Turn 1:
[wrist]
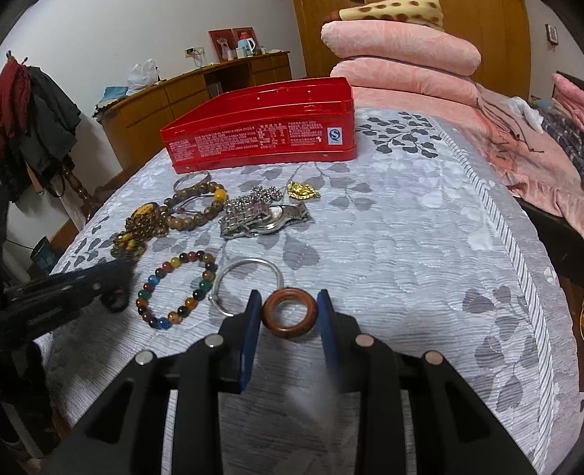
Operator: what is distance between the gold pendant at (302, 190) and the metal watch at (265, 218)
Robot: about 2.0 inches
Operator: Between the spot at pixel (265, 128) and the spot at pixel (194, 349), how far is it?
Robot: about 8.8 inches
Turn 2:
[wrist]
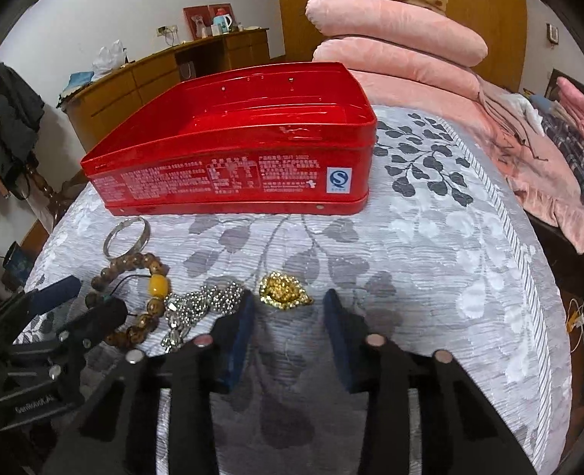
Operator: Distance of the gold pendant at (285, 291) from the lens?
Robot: about 4.9 inches
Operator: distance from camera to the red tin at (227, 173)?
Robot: about 5.5 inches
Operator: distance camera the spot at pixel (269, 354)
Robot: about 4.2 inches
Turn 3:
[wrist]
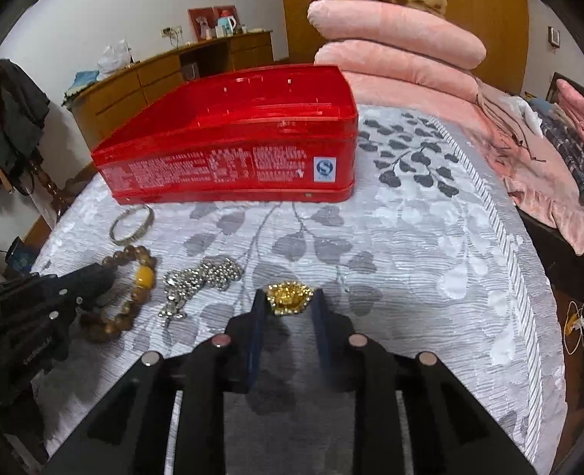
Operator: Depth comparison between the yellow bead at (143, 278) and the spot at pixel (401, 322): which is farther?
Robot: the yellow bead at (143, 278)
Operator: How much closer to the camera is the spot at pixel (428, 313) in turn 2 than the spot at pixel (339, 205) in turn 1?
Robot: 3.1 inches
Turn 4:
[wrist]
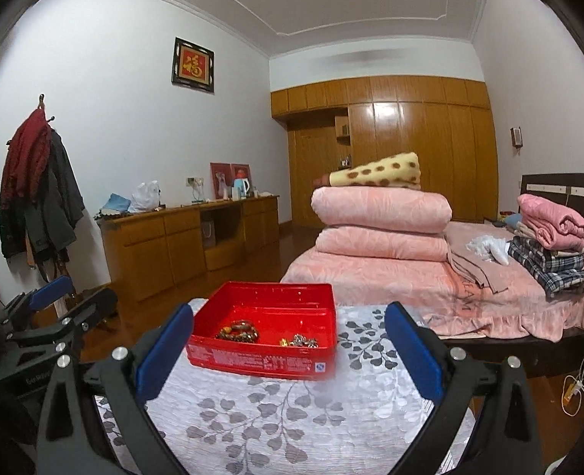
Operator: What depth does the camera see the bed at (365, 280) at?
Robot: about 32.4 inches
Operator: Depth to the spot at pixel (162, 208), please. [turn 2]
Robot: about 6.7 inches
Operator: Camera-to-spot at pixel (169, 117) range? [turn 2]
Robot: about 10.4 inches
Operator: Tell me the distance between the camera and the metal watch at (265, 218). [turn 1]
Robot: about 6.9 inches
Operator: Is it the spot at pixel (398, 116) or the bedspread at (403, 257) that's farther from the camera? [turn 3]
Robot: the spot at pixel (398, 116)
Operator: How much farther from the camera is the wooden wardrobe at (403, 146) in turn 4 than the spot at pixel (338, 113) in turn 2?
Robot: 101.3 inches
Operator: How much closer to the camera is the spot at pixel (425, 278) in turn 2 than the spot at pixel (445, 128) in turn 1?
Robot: 6.8 inches
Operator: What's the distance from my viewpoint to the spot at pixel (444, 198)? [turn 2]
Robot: about 6.4 inches
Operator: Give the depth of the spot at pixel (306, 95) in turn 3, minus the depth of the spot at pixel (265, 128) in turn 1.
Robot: 2.9 inches
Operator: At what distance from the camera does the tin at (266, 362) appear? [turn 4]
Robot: about 11.9 inches
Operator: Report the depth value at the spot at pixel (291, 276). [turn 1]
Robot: about 5.8 inches
